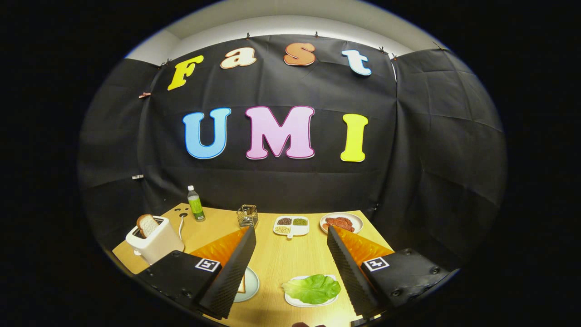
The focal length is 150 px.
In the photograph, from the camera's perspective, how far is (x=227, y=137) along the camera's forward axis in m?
0.735

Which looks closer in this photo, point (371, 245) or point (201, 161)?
point (371, 245)

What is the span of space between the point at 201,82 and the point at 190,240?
3.324 feet

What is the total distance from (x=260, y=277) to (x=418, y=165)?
0.960m

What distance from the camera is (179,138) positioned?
0.723 m

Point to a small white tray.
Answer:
(295,300)

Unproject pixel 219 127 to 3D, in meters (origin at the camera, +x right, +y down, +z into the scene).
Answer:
(-0.415, -0.265, 0.721)

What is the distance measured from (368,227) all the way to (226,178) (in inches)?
31.35

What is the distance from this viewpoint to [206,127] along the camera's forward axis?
0.717 m

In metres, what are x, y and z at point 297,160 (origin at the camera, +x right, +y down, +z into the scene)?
(0.014, -0.057, 0.771)

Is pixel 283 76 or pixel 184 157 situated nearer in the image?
pixel 283 76

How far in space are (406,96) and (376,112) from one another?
0.301 m

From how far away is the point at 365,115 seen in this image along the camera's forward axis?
0.732m

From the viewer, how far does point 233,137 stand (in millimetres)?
737

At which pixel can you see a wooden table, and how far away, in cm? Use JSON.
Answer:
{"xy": [277, 259], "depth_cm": 42.3}

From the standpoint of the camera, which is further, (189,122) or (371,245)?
(189,122)

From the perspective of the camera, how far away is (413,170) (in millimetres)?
672

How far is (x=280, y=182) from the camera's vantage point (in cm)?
79.4

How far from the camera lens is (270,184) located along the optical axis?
31.30 inches
